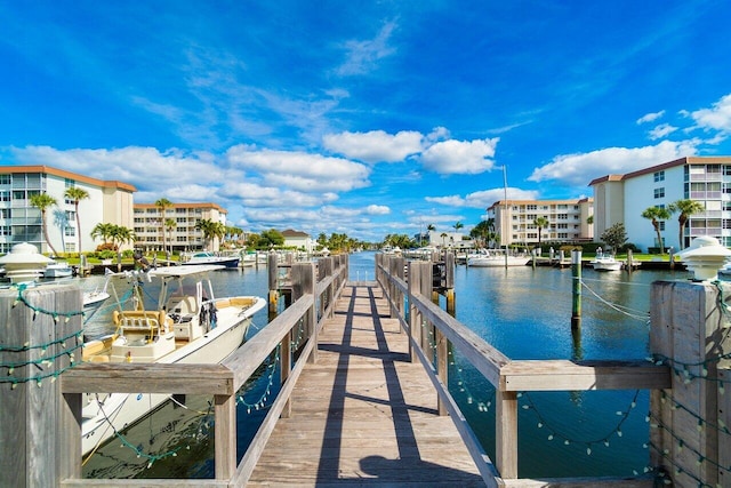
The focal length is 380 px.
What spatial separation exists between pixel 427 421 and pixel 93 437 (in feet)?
19.3

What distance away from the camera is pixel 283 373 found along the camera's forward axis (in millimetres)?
3953

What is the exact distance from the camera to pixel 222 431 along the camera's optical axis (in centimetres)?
198

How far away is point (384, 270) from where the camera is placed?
1161 cm

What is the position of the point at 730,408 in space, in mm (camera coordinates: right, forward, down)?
(1690, 1747, 762)

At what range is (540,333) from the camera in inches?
638

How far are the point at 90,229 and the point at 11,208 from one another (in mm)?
11495

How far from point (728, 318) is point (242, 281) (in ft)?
134

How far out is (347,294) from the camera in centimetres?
1451

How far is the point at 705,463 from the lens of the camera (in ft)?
5.94

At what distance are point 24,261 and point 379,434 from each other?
312 cm

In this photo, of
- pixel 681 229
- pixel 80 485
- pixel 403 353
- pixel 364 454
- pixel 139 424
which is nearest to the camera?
pixel 80 485

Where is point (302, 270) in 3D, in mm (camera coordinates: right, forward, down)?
(-882, 5246, 365)

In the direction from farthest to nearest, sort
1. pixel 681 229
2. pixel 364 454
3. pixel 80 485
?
pixel 681 229
pixel 364 454
pixel 80 485

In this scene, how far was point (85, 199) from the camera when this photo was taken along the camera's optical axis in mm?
65688

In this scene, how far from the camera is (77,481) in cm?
201

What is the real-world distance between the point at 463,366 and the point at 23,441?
442 inches

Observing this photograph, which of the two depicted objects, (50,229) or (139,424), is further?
(50,229)

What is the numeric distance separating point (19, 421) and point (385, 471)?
95.3 inches

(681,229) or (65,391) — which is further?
(681,229)

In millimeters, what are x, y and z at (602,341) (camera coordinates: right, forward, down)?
(9406, 14969, 3853)

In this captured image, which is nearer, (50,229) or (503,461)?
(503,461)

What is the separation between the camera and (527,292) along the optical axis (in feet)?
95.8
